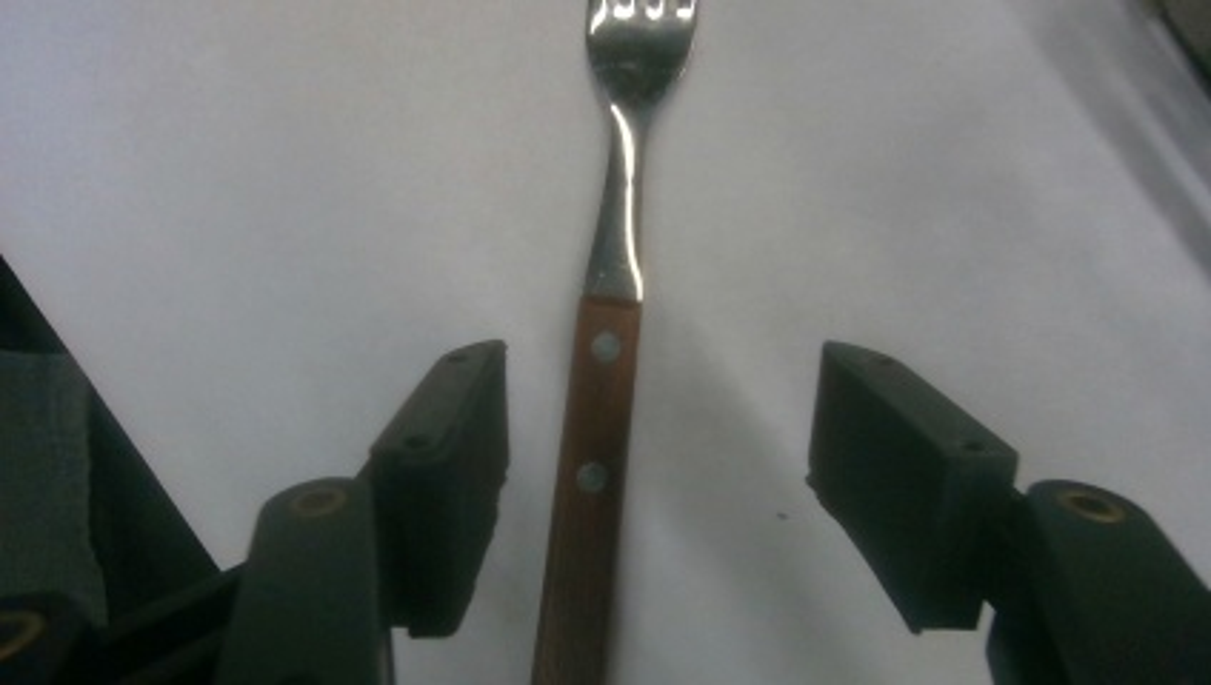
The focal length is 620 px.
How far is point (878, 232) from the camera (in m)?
0.139
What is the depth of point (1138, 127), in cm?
13.8
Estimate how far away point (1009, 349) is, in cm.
13.8
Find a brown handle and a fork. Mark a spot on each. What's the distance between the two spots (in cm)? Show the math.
Brown handle: pixel (581, 549), depth: about 13.0 cm
Fork: pixel (641, 29), depth: about 13.8 cm
Offset in the image plane: about 11.4 cm
Depth offset = 13.8 - 13.0 = 0.8 cm
Distance = sqrt(offset in the image plane^2 + depth offset^2) = sqrt(11.4^2 + 0.8^2) = 11.4 cm
